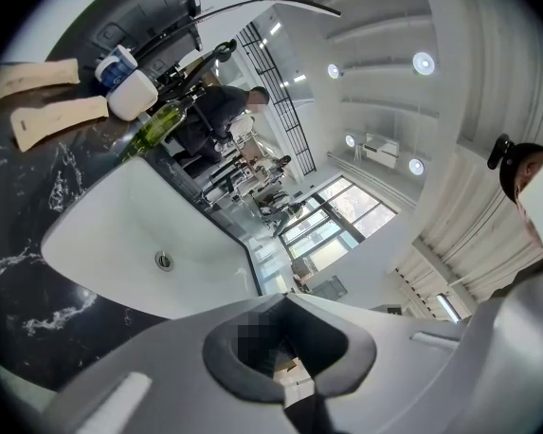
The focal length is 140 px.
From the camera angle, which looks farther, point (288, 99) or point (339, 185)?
point (339, 185)

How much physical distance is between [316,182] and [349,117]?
125.16 inches

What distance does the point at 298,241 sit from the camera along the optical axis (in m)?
5.135

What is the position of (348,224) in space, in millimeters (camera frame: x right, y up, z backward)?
(2610, -230, -4460)

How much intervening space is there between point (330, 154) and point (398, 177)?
3.167m

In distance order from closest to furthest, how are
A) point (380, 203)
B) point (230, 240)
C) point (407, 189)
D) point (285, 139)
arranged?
point (230, 240) < point (407, 189) < point (380, 203) < point (285, 139)

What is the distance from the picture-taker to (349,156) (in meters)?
5.588

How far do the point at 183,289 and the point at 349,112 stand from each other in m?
7.006

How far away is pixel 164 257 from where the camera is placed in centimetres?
52.7

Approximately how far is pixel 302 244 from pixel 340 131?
524.7cm

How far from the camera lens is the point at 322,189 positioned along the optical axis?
5906mm

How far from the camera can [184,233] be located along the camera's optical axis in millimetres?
558

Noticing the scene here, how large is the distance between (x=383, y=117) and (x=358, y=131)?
4.664 feet

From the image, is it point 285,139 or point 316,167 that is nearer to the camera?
point 285,139

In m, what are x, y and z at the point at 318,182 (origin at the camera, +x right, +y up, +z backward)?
(2.063, 1.539, -5.987)

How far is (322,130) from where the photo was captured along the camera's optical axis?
211.19 inches

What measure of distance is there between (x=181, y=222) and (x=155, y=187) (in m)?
0.182

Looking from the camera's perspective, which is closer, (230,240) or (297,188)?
(230,240)

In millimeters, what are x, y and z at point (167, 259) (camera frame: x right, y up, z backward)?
(-451, -176, -533)

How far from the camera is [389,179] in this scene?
389.6cm

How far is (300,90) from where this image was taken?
4.403 m

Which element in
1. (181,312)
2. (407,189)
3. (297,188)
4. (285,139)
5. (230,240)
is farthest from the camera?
(297,188)

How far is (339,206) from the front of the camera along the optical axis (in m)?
5.088
